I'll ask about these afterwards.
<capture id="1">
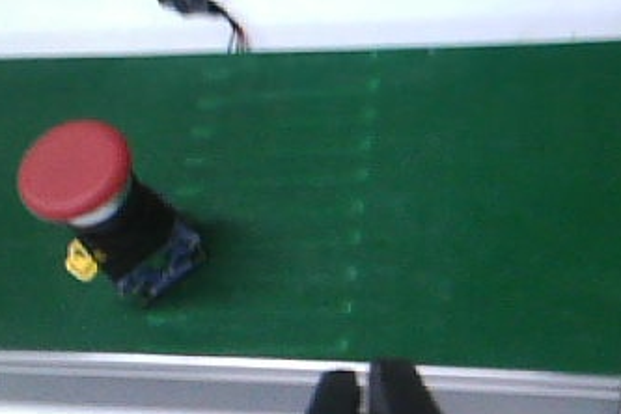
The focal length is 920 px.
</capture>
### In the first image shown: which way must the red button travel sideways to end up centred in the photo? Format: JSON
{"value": "right"}

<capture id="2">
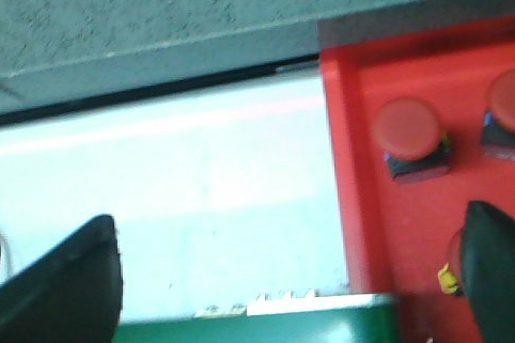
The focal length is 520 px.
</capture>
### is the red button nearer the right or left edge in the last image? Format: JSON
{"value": "right"}

